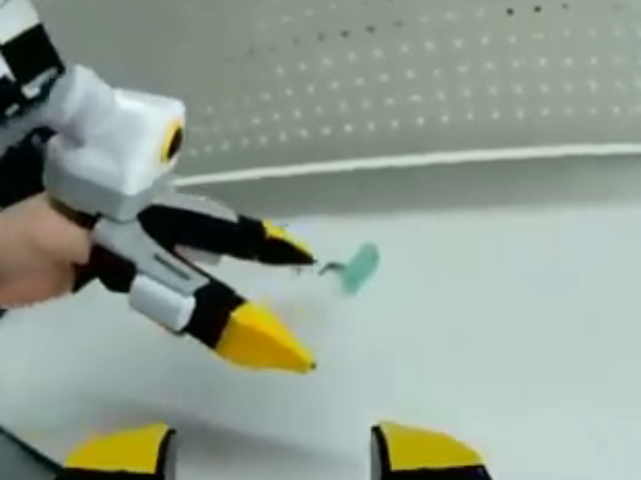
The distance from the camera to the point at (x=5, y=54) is 218.7 cm.
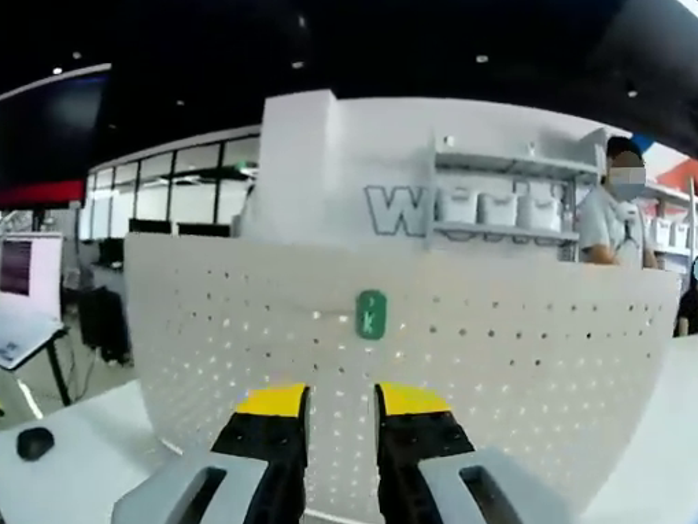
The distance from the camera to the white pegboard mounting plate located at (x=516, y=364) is 21.5 cm.
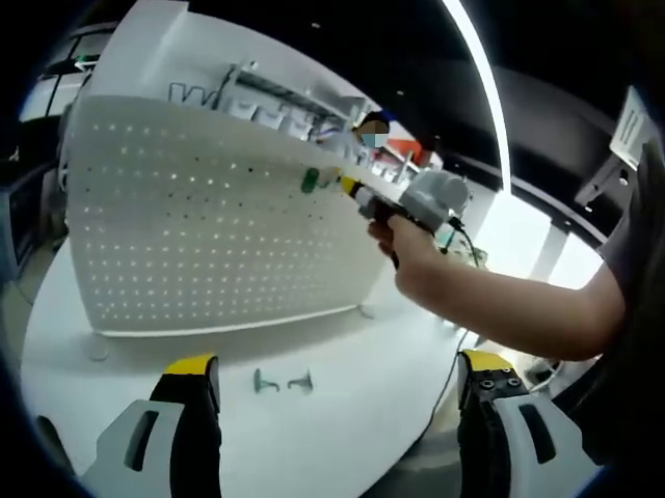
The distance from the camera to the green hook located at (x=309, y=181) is 34.1 cm.
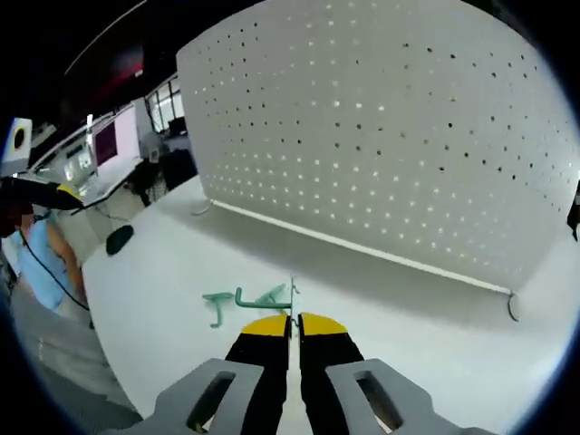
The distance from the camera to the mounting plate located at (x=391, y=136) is 17.2 cm.
